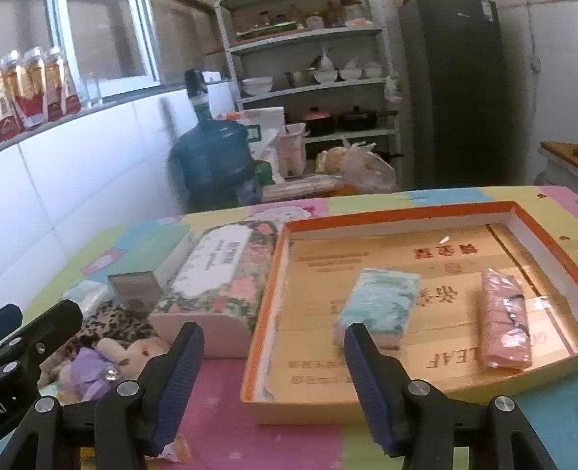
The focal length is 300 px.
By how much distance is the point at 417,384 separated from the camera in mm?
73

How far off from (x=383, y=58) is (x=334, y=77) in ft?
1.17

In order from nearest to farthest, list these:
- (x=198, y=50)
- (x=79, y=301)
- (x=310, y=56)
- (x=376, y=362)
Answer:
(x=376, y=362)
(x=79, y=301)
(x=198, y=50)
(x=310, y=56)

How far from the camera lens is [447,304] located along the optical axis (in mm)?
232

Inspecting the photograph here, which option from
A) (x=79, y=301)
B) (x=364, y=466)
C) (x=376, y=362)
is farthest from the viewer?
(x=79, y=301)

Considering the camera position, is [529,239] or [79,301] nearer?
[529,239]

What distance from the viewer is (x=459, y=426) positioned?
0.06m

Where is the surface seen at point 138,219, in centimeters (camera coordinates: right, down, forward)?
(-41.3, -4.6, 76.3)

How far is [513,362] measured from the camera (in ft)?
0.51

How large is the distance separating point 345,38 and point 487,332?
2112 millimetres

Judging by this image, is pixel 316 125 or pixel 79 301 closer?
pixel 79 301

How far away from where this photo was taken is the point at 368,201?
447mm

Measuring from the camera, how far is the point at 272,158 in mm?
1329

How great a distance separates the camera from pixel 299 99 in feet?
6.43

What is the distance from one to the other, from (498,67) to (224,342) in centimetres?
200.7

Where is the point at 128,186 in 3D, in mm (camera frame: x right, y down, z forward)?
(-430, -136, 725)

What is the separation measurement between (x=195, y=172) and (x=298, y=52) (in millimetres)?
1410

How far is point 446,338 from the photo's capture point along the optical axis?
202 millimetres

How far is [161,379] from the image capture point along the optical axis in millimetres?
76

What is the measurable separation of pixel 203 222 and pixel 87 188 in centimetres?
33.6

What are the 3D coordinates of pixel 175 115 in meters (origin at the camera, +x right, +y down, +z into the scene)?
(-0.420, -0.454, 1.019)

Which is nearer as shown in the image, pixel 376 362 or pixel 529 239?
pixel 376 362

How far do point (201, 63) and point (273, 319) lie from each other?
194.8 centimetres
